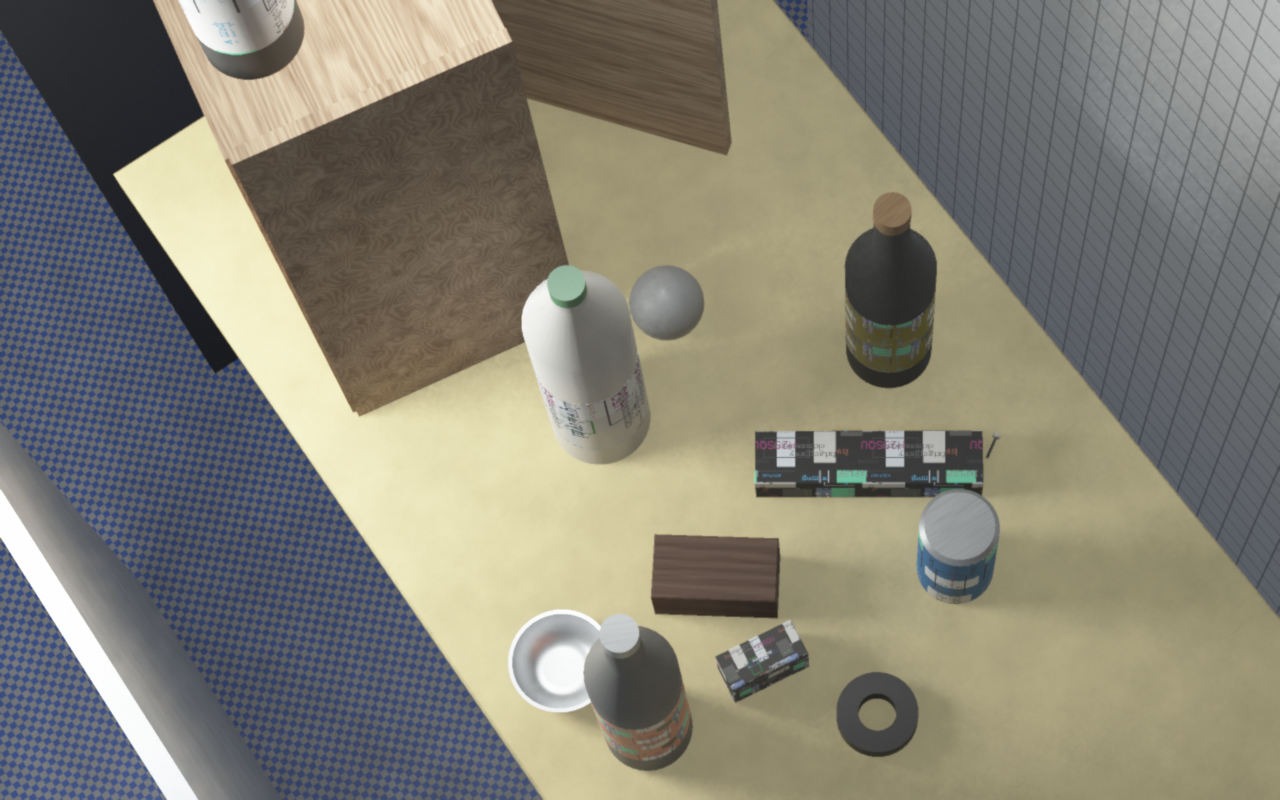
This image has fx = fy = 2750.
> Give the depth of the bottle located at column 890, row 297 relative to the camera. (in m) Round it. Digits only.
2.2
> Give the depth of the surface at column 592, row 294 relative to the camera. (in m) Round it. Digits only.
2.2
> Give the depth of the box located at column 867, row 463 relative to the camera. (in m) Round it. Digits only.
2.4
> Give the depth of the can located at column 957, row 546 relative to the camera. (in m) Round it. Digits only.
2.2
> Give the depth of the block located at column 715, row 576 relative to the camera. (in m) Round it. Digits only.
2.3
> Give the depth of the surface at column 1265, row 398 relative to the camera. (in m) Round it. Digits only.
2.6
